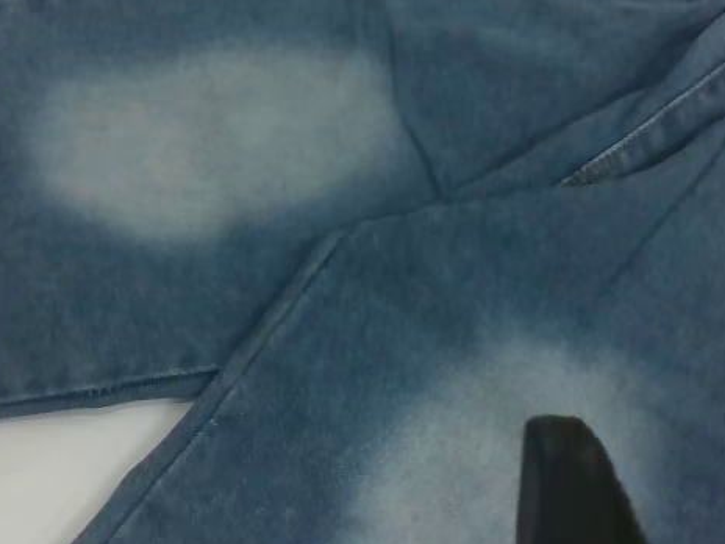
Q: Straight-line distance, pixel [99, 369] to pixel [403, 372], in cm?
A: 12.6
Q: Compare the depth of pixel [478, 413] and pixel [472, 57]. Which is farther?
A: pixel [472, 57]
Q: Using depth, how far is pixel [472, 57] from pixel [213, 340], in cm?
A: 20.3
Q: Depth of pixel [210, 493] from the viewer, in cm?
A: 37.3
